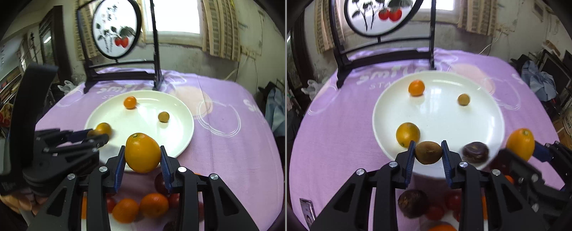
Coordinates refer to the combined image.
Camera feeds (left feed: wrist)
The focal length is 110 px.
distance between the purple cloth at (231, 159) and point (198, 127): 12 cm
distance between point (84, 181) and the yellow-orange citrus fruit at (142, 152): 5 cm
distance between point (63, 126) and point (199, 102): 45 cm
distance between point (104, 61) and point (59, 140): 122 cm
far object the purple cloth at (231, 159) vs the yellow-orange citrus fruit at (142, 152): The purple cloth
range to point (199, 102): 30 cm
